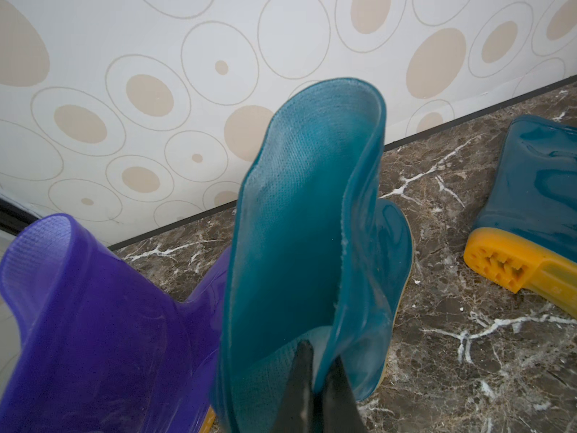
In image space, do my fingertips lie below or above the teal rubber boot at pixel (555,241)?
below
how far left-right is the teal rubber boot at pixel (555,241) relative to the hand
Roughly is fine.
10 in right
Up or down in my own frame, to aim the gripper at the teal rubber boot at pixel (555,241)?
down
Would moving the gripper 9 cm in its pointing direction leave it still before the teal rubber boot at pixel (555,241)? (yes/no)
yes
